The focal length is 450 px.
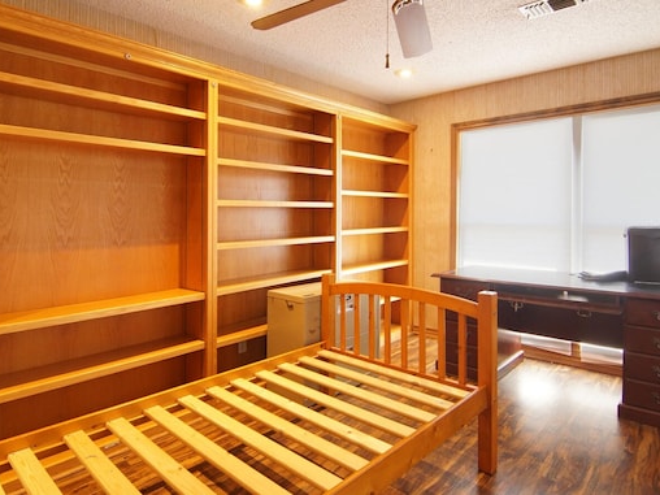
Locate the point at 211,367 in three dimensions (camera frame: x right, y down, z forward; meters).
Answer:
(-0.74, 0.75, 2.83)

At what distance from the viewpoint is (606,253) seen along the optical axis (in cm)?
361

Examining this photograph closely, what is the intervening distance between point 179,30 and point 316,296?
191 centimetres

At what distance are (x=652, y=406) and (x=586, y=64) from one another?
2.56m

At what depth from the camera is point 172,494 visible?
2016 mm

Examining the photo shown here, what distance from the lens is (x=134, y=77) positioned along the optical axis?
2731 mm

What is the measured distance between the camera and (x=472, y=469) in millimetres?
2200

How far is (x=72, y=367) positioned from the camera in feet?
8.05

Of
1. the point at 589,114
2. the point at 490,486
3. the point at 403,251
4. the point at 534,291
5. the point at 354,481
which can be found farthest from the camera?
the point at 403,251

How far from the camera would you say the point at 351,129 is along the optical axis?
4.34 metres

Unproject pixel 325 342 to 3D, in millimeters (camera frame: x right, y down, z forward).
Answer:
(-28, 576, 2762)

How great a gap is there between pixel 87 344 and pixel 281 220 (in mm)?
1664

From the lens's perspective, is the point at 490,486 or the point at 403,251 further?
the point at 403,251

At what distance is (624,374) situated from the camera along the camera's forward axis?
272 centimetres

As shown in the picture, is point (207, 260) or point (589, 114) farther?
point (589, 114)

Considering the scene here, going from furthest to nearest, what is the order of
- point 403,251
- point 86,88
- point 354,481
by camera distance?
point 403,251
point 86,88
point 354,481

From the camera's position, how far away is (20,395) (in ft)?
6.96

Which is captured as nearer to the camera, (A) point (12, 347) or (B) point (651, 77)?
(A) point (12, 347)

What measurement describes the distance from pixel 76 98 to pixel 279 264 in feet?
6.17

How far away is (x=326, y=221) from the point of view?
12.5ft

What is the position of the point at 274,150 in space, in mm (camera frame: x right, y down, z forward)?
(-442, -779, 3625)

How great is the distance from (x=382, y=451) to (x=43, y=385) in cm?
169

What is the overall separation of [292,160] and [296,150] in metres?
0.10
